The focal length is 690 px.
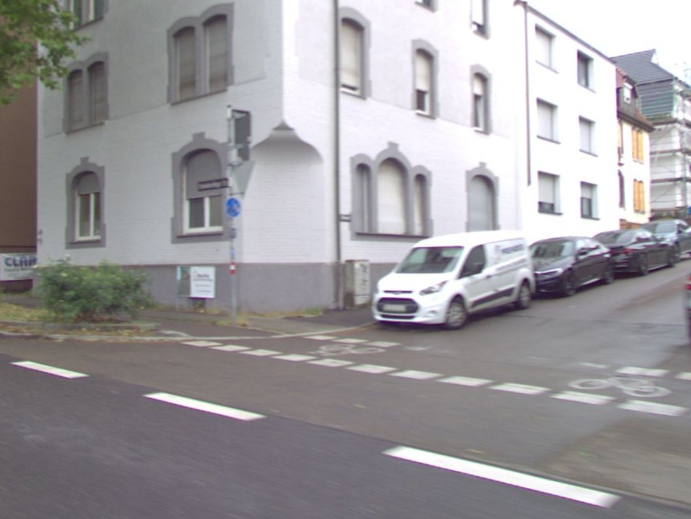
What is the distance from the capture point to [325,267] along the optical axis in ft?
53.8

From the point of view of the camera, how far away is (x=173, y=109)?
1801cm

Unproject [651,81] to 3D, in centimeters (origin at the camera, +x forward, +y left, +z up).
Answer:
(5156, -2269, 1285)

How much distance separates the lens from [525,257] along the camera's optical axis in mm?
16273

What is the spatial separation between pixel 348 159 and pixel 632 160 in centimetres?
3137

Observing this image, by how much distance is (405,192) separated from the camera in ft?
63.8

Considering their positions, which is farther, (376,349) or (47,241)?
(47,241)

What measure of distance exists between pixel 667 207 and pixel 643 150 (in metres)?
7.01

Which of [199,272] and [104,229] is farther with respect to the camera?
[104,229]

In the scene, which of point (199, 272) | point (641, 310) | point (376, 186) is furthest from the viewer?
point (376, 186)

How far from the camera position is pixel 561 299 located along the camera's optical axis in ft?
58.5

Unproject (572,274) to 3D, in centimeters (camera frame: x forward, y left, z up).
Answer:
(1815, -588, -38)

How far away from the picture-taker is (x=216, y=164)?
56.6 feet

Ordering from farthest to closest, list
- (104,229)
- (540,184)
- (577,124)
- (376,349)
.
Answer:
(577,124)
(540,184)
(104,229)
(376,349)

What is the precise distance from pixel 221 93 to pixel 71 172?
741 cm

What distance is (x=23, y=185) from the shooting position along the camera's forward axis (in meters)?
26.2

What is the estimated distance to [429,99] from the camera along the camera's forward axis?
20663 mm

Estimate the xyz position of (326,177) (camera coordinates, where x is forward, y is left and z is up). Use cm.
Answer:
(1661, 48, 193)

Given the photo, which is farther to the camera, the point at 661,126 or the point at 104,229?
the point at 661,126

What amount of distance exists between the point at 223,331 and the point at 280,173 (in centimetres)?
472

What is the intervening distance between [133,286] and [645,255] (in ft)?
53.3

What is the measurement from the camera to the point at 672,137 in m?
50.0

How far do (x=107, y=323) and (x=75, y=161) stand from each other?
9996 mm
